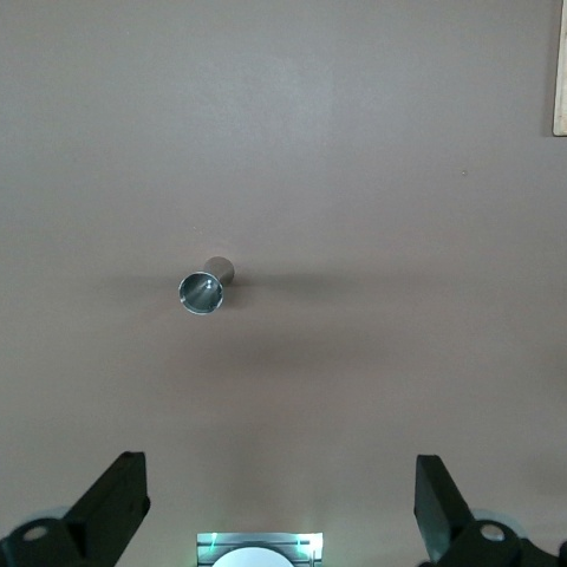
1. To get the tool pointing straight at the steel hourglass jigger @ <202, 289>, which way do I go and by how much?
1: left by 112 millimetres and down by 30 millimetres 2: right by 112 millimetres and down by 30 millimetres 3: right by 112 millimetres and up by 30 millimetres 4: left by 112 millimetres and up by 30 millimetres
4: left by 112 millimetres and up by 30 millimetres
2. Compute the distance along the gripper's forward axis from the finger tips to the steel hourglass jigger @ <202, 289>.
1: 211 millimetres 2: 128 millimetres 3: 348 millimetres
3: 348 millimetres
